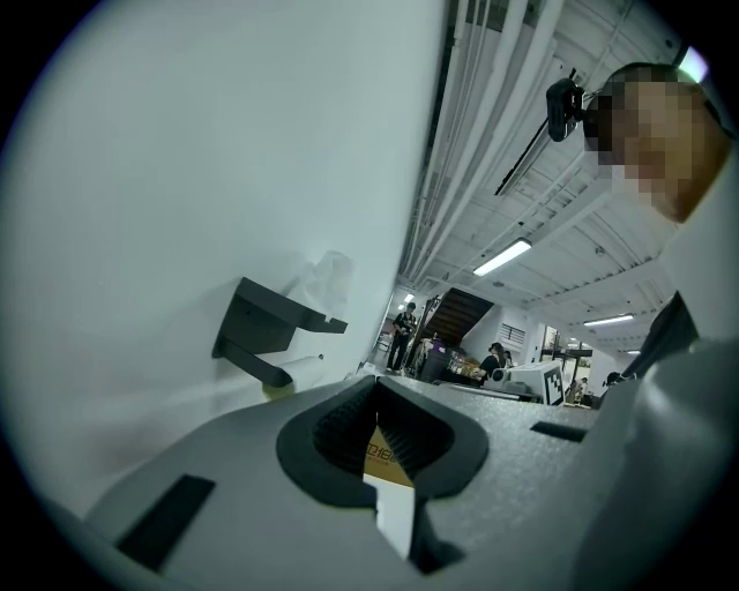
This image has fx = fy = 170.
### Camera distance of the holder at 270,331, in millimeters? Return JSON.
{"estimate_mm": 241}

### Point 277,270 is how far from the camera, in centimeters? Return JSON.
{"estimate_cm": 22}

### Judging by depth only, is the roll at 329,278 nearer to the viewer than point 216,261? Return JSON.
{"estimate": false}

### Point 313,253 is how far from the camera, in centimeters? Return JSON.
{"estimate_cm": 29}

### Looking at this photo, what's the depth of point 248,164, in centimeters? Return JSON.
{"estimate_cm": 12}

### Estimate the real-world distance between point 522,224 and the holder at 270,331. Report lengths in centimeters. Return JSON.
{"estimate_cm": 274}

